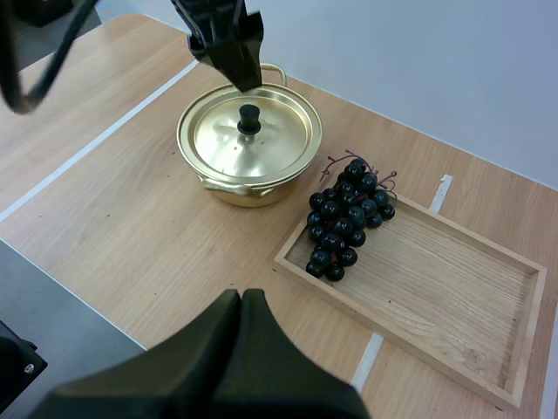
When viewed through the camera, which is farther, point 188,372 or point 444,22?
point 444,22

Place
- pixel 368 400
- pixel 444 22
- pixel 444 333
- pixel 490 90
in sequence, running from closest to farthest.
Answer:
pixel 368 400
pixel 444 333
pixel 444 22
pixel 490 90

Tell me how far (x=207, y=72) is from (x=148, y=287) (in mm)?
375

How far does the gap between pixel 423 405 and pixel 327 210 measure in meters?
0.209

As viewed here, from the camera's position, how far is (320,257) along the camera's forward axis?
344 millimetres

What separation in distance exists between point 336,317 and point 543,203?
1.086 ft

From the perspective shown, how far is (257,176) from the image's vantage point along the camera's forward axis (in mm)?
362

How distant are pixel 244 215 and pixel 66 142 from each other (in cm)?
28.1

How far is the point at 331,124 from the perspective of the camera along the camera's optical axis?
0.513m

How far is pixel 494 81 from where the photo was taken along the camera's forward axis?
0.404 metres

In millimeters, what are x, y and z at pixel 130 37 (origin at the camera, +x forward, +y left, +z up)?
(610, 275, 319)

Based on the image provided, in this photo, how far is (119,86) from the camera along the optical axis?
0.539 m

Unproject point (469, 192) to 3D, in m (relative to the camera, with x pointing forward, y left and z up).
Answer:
(0.454, -0.255, 0.028)

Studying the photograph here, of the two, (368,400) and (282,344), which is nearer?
(282,344)

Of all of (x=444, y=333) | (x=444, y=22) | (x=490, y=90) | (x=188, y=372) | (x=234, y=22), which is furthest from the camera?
(x=490, y=90)

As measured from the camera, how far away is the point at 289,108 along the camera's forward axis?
1.401 ft

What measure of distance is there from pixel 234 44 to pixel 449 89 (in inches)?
12.80

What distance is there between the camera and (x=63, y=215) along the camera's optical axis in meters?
0.410

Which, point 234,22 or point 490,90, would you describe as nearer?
point 234,22

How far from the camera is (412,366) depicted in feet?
1.099

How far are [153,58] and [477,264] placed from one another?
1.925ft

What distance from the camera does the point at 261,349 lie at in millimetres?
73

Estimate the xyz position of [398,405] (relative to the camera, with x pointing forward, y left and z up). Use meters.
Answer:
(0.316, -0.110, -0.182)
